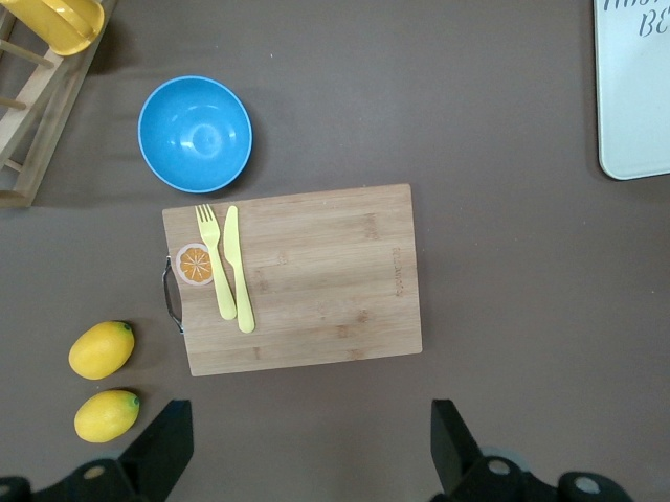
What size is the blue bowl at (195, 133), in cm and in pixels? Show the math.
Actual size ≈ 13.5 cm
Edges: (195, 76), (195, 192)
Size in pixels = 192 - 76 = 116 px
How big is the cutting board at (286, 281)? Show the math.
Actual size ≈ 32.3 cm
Edges: (179, 292), (416, 268)
Size in pixels = √((416 - 179)² + (292 - 268)²) = 238 px
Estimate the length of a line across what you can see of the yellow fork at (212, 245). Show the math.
Actual size ≈ 15.7 cm
Edges: (203, 205), (231, 319)
Size in pixels = √((231 - 203)² + (319 - 205)²) = 117 px
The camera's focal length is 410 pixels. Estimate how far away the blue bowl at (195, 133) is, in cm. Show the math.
Distance from the camera = focal length · actual size / size in pixels = 410 · 13.5 / 116 = 47.7 cm
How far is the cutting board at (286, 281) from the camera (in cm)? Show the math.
Distance from the camera = focal length · actual size / size in pixels = 410 · 32.3 / 238 = 55.6 cm
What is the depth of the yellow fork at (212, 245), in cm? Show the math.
Distance from the camera = focal length · actual size / size in pixels = 410 · 15.7 / 117 = 55.0 cm
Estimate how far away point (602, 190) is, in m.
0.557
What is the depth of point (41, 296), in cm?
55.8
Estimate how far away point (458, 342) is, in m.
0.585
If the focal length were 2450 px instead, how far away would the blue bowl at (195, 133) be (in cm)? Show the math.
Distance from the camera = focal length · actual size / size in pixels = 2450 · 13.5 / 116 = 285.1 cm
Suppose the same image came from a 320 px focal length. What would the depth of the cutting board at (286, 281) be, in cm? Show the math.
Distance from the camera = focal length · actual size / size in pixels = 320 · 32.3 / 238 = 43.4 cm
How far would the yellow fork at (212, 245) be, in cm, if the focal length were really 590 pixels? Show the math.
Distance from the camera = focal length · actual size / size in pixels = 590 · 15.7 / 117 = 79.2 cm
